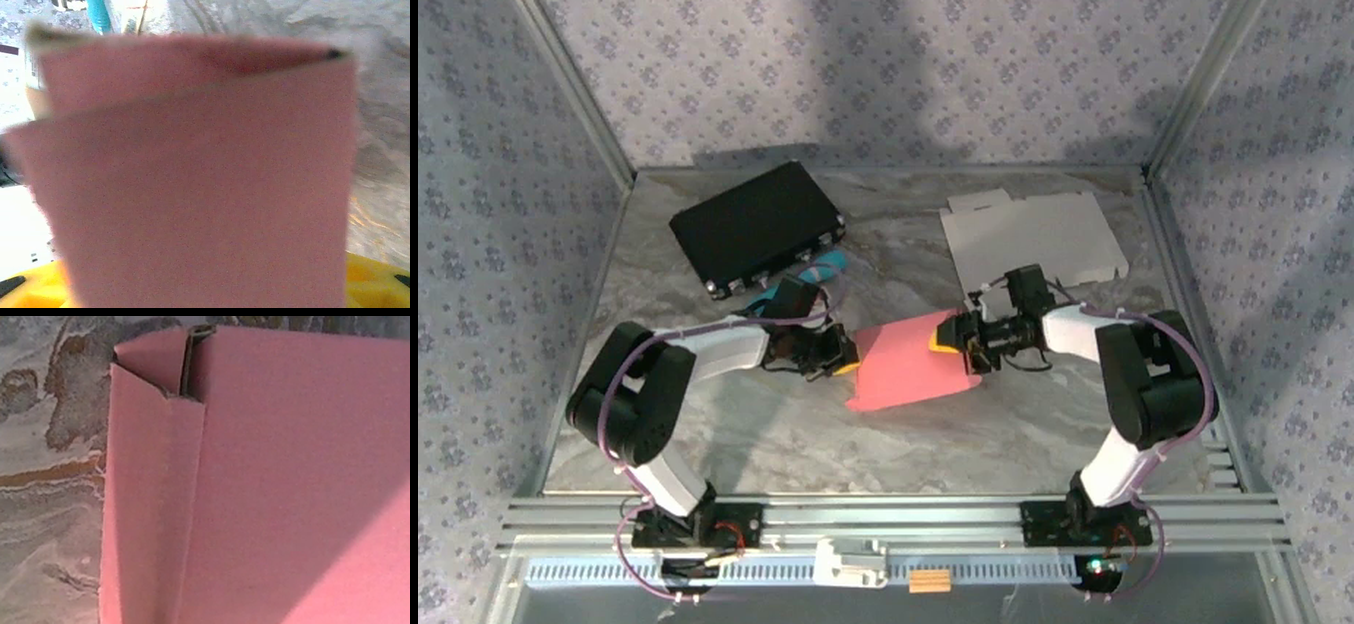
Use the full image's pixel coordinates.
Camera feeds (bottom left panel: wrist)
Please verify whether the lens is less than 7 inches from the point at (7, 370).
Yep.

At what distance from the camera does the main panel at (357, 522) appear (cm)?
10.0 centimetres or so.

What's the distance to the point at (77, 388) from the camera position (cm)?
About 8.7 centimetres from the camera.

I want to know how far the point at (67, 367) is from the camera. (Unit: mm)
The depth is 85 millimetres.

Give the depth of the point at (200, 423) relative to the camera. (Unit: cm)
7.5 centimetres.

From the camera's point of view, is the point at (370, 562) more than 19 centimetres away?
Nope.

